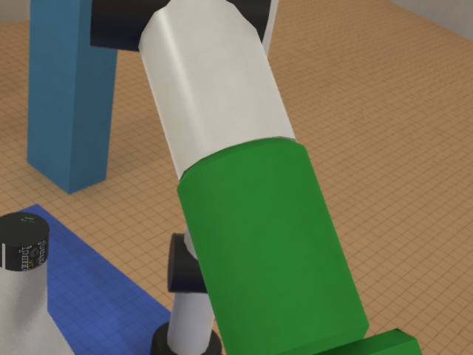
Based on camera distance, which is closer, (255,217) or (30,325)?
(255,217)

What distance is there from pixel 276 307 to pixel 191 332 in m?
0.485

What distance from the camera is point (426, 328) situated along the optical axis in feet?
5.940

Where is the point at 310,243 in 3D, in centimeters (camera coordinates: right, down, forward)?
(2.1, 1.9, 21.0)

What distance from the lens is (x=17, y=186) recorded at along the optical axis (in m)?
2.004

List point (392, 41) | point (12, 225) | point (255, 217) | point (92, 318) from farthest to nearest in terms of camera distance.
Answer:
1. point (392, 41)
2. point (92, 318)
3. point (12, 225)
4. point (255, 217)

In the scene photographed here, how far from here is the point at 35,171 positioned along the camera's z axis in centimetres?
207.6

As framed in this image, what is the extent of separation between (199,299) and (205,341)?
60 millimetres

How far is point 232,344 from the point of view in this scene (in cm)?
21.1

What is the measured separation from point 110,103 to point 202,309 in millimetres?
1372

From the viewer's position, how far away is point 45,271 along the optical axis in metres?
0.405

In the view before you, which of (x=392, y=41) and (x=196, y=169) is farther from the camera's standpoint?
(x=392, y=41)

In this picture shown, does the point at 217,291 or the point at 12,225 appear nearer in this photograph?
the point at 217,291

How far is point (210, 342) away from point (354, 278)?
1.263m

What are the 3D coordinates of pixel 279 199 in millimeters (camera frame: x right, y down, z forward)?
(13, 6, 212)

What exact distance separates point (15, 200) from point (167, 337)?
1357mm

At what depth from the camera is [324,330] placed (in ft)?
0.660

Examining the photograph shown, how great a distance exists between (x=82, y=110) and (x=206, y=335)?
1.301m

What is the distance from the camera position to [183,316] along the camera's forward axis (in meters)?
0.665

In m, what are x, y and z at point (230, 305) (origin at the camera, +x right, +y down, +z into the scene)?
(-0.002, 0.037, 0.210)

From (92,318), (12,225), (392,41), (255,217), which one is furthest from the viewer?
(392,41)

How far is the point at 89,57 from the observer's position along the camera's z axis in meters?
1.819

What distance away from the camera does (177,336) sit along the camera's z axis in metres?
0.681
